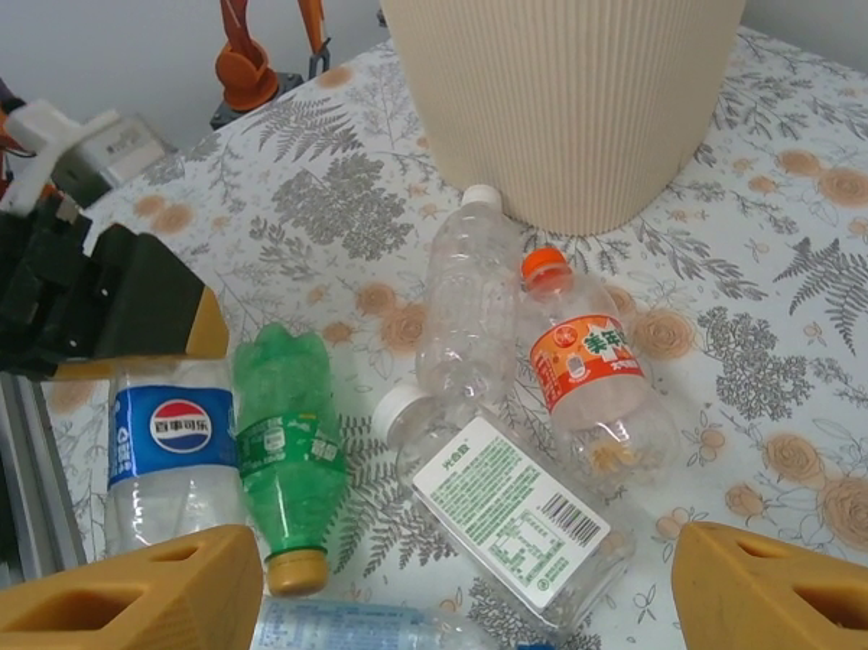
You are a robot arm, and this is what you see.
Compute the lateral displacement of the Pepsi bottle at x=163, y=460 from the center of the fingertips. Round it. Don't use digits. Fourteen centimetres left
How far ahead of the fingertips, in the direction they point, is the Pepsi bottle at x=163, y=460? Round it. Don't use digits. Fourteen centimetres
